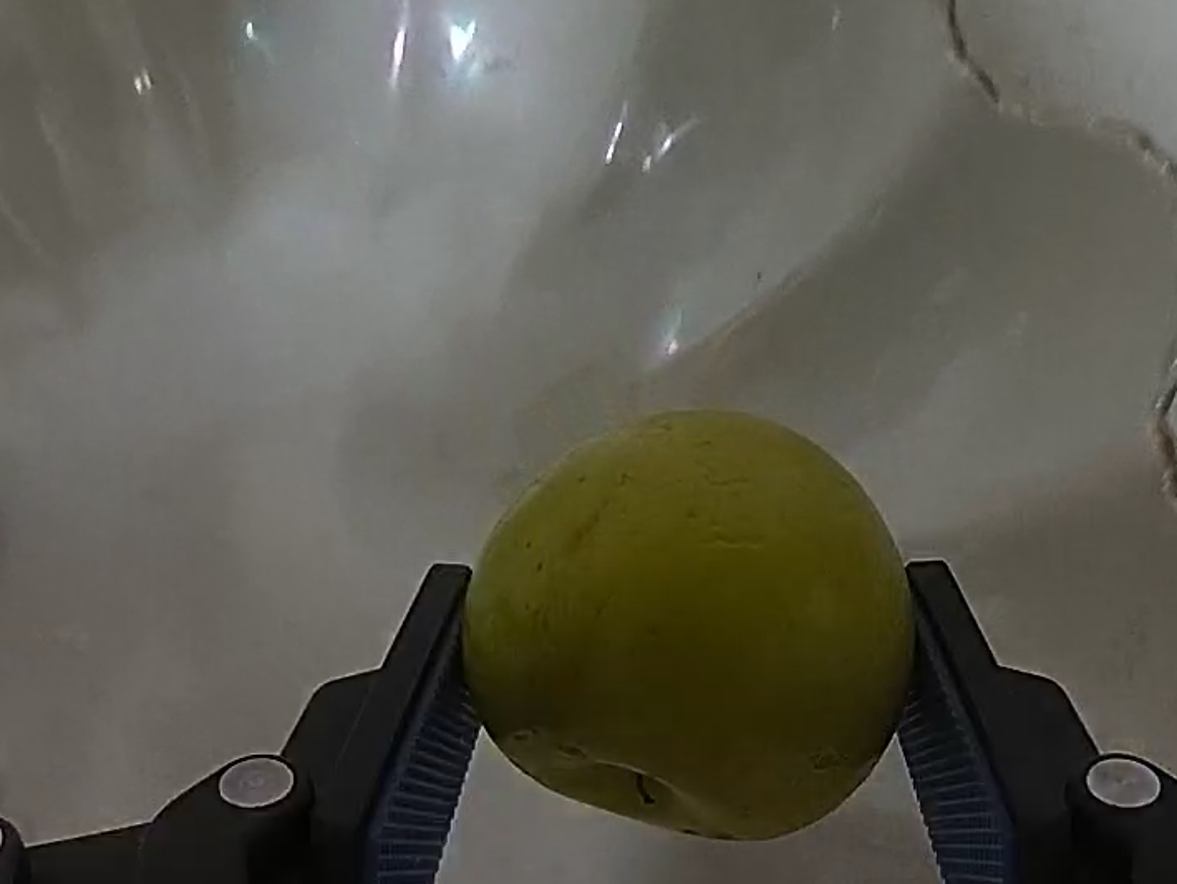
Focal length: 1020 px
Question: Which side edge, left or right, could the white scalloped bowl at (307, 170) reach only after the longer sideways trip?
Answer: right

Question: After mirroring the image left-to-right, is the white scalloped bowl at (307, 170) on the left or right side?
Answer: right

